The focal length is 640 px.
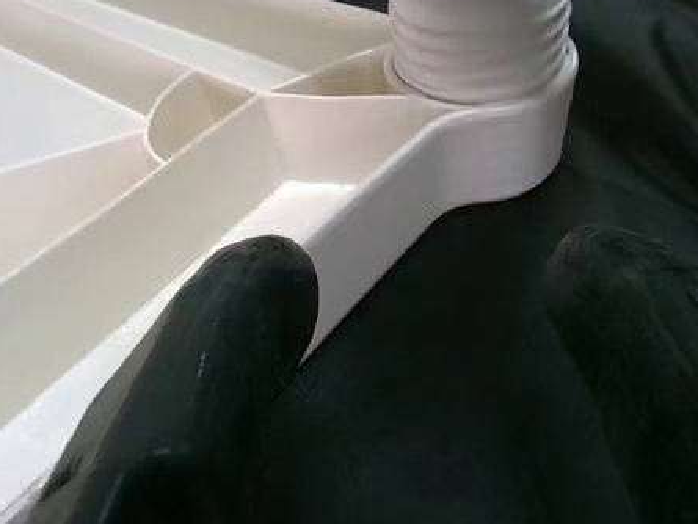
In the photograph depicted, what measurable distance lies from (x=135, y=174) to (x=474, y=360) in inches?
4.31

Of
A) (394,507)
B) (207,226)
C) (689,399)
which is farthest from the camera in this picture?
(207,226)

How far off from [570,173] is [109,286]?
5.49 inches

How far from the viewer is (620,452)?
75mm

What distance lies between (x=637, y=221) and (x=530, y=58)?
60 mm

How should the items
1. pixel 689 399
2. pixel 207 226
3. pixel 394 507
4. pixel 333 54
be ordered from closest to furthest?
pixel 689 399 < pixel 394 507 < pixel 207 226 < pixel 333 54

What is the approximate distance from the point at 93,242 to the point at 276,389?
90mm

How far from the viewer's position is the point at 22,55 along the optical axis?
272mm

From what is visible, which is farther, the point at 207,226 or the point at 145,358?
the point at 207,226

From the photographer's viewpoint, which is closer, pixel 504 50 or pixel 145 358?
pixel 145 358

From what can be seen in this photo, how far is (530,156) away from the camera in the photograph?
0.607 feet

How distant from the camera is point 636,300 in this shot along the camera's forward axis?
0.244 feet

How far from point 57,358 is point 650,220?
0.165 meters

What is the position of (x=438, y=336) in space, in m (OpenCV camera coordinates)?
(0.023, 0.019, 0.166)

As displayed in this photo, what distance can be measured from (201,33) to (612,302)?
0.232m

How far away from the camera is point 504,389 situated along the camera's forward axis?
0.502 ft

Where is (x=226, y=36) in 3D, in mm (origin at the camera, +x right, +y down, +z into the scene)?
(-50, -91, 255)

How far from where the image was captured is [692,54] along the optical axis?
8.79 inches

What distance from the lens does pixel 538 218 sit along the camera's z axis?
0.190 metres

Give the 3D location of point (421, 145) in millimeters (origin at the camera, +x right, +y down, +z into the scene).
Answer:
(19, -31, 167)

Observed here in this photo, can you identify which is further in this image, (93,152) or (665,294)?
(93,152)

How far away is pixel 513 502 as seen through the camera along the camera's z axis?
0.135 m

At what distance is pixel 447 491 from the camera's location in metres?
0.139
